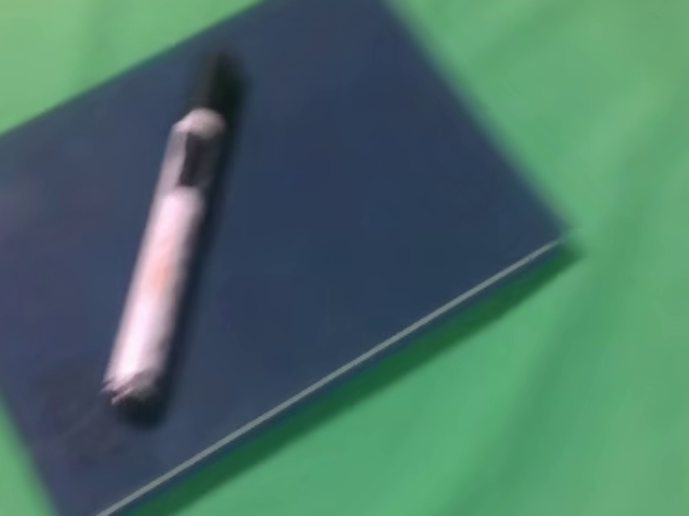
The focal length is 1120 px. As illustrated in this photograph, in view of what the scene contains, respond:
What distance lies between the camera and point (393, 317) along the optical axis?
410mm

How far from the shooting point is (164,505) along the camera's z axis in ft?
1.279

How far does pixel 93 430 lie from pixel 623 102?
0.820 feet

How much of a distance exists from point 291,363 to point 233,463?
4.1cm

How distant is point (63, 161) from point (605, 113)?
21.8 centimetres

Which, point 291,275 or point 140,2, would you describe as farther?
point 140,2

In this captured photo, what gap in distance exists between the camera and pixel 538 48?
1.575 ft

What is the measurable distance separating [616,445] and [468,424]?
2.07 inches

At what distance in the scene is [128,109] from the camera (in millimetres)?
449

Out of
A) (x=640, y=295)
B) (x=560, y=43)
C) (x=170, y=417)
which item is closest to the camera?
(x=170, y=417)

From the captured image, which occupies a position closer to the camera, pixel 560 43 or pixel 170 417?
pixel 170 417

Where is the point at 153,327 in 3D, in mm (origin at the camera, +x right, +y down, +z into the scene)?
(-67, 24, 391)

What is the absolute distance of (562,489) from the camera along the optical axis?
0.397 m

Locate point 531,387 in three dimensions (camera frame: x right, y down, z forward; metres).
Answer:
(0.069, 0.048, 0.414)

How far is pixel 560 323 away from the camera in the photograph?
425 millimetres

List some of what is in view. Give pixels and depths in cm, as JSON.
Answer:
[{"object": "notebook", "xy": [349, 188], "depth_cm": 43.4}]

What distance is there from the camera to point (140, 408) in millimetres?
391

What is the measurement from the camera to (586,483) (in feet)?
1.306
